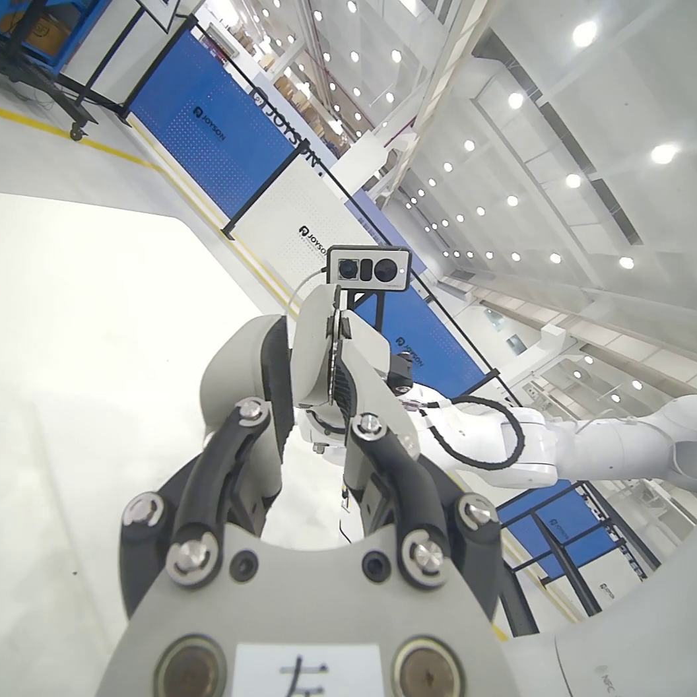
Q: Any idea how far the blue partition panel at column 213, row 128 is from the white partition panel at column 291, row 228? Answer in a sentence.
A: The distance from the blue partition panel at column 213, row 128 to the white partition panel at column 291, row 228 is 1.126m.
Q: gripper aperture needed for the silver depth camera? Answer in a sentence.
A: The width across the silver depth camera works out to 0.035m.
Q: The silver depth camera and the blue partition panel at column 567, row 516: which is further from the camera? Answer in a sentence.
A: Between the silver depth camera and the blue partition panel at column 567, row 516, the greater distance from the camera belongs to the blue partition panel.
